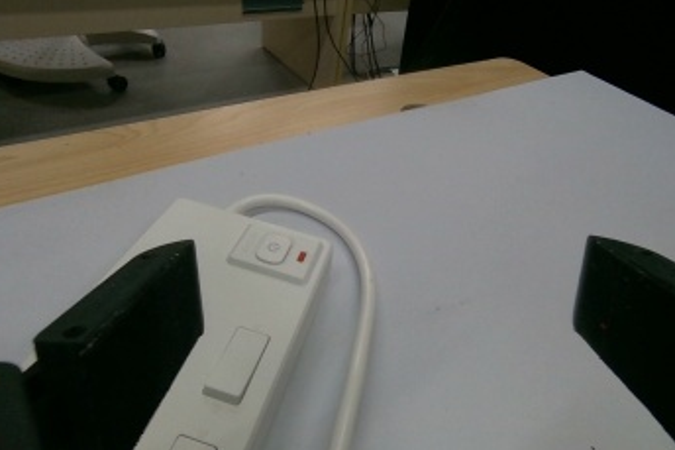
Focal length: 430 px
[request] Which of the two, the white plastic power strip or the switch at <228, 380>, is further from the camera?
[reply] white plastic power strip
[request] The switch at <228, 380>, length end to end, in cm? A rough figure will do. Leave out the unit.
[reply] 3
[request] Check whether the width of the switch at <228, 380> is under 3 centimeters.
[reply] yes
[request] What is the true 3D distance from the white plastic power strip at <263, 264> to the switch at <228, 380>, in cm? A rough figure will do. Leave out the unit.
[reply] 6
